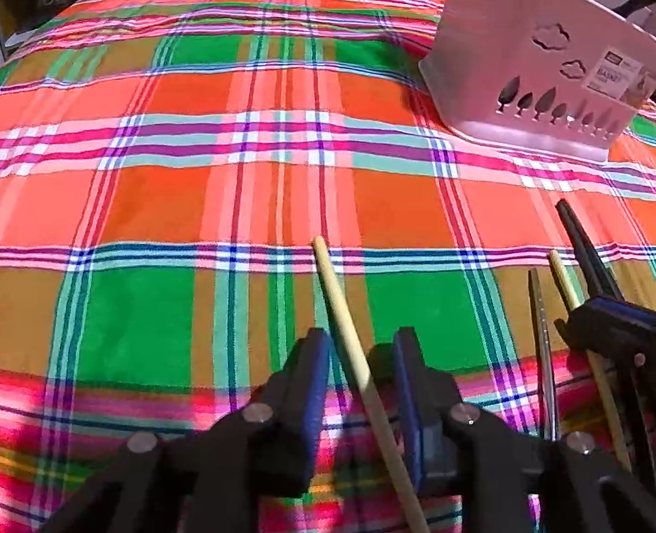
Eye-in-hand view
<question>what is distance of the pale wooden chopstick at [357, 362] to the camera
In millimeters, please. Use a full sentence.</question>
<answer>The pale wooden chopstick at [357, 362] lies at roughly 126 millimeters from the camera.</answer>
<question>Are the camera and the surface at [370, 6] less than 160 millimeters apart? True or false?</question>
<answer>false</answer>
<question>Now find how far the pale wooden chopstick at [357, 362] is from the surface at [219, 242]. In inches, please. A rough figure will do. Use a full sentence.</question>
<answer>In the real scene, the surface at [219, 242] and the pale wooden chopstick at [357, 362] are separated by 3 inches, point to point.</answer>
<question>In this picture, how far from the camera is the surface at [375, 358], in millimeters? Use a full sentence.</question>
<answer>In camera coordinates, the surface at [375, 358] has a depth of 130 millimeters.</answer>
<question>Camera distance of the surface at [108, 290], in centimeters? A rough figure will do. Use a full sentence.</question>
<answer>Seen from the camera, the surface at [108, 290] lies at a depth of 13 centimeters.</answer>
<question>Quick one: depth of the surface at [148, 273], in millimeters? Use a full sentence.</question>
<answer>Relative to the camera, the surface at [148, 273] sits at a depth of 132 millimeters.</answer>
